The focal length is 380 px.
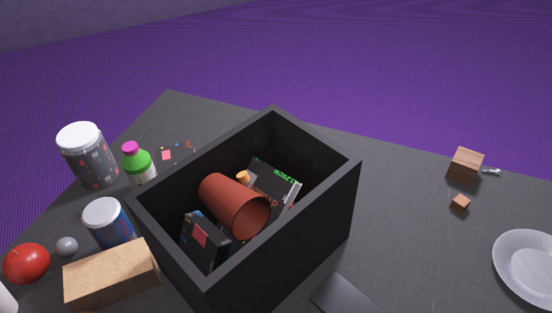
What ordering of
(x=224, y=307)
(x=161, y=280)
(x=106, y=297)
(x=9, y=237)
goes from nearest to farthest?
(x=224, y=307) < (x=106, y=297) < (x=161, y=280) < (x=9, y=237)

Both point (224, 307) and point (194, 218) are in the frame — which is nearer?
point (224, 307)

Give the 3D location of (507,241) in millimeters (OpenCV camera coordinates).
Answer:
(428, 157, 710)

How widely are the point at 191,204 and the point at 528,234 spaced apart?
622 millimetres

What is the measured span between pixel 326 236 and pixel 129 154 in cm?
41.1

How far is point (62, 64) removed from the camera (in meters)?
2.553

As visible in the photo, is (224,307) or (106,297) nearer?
(224,307)

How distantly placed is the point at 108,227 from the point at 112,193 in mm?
212

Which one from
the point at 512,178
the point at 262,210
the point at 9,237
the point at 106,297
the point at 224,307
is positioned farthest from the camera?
the point at 9,237

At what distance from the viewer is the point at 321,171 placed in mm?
664

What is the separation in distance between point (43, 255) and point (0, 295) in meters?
0.087

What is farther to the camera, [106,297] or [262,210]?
[106,297]

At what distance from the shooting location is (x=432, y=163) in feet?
2.849

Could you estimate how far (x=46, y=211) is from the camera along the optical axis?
2.686 ft

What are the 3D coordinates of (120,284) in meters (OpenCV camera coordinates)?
(-0.260, 0.214, 0.642)

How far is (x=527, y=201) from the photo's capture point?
786 mm

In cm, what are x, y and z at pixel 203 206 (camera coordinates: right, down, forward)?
(-12.8, 8.8, 67.9)

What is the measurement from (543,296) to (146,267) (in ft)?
2.195

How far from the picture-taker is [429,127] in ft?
6.512

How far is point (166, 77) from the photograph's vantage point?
240.2 cm

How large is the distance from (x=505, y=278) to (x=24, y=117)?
2413 millimetres

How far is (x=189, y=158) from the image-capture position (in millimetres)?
603

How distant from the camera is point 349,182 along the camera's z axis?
23.58 inches
